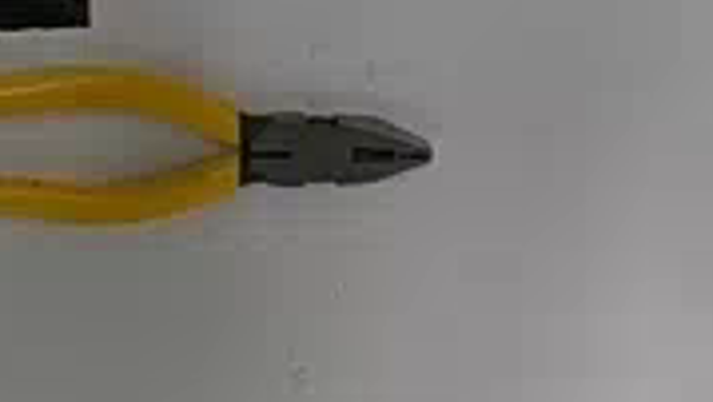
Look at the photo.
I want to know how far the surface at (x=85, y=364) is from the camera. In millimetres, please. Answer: 311
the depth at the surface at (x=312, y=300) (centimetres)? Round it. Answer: 32
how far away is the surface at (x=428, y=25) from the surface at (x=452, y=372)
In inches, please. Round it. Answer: 5
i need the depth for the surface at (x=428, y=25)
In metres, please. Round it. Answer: 0.28
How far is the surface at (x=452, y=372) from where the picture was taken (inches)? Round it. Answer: 13
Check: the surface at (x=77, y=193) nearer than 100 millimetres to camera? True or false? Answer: False
